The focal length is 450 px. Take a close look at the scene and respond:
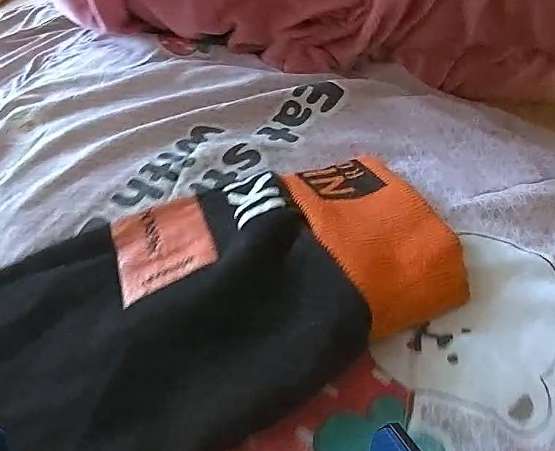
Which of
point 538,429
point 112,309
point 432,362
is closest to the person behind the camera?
point 538,429

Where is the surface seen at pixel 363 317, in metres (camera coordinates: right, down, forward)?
(0.027, 0.027, 0.135)

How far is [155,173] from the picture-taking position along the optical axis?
0.22m

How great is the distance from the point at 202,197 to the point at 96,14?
21.4cm

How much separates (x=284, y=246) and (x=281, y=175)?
0.04 metres

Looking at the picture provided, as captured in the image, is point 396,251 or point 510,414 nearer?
point 510,414

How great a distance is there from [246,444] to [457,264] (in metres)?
0.10

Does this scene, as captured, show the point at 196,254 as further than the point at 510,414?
Yes

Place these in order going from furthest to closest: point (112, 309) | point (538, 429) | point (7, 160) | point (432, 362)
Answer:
point (7, 160), point (112, 309), point (432, 362), point (538, 429)

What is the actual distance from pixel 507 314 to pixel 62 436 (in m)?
0.16

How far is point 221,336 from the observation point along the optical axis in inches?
5.65

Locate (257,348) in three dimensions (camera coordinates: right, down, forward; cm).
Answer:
(-0.6, 3.9, 13.9)

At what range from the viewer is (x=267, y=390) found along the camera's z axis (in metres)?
0.13

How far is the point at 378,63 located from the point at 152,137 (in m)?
0.14

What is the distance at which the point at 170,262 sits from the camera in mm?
173

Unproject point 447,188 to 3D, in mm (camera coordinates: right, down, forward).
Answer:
(76, -19, 190)

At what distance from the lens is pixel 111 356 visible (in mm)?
144

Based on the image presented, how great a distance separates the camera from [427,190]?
0.19 meters

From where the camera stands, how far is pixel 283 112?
0.801 feet

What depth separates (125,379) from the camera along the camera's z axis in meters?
0.14

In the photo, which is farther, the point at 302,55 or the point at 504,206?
the point at 302,55

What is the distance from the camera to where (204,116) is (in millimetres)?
247

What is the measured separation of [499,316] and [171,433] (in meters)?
0.12
